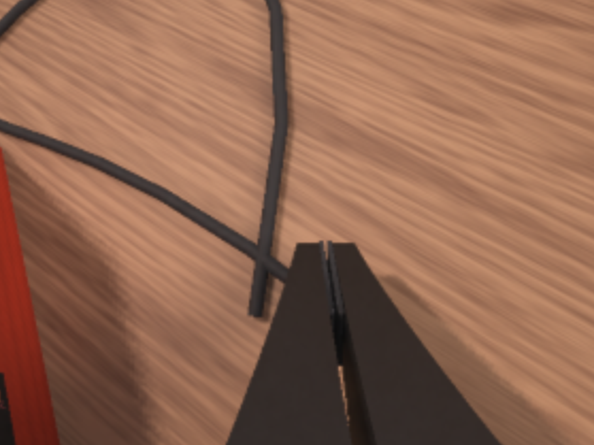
closest to cam between the surface at (422,18) and the surface at (111,24)? Use a full sentence.
Checking the surface at (422,18) against the surface at (111,24), the one with less depth is the surface at (422,18).
Estimate the distance from the camera to the surface at (186,231). Use a full sentence.
As far as I can tell, the surface at (186,231) is 176 millimetres from the camera.
How far away from the viewer does the surface at (7,307) sit? Use a full sentence.
Measured from the camera, the surface at (7,307) is 175 millimetres away.
Is the surface at (20,171) more in the foreground than the surface at (543,81)?
no
depth from camera for the surface at (352,103)
Use a full sentence.
Along the camera's viewing axis, the surface at (352,103) is 169 millimetres out.
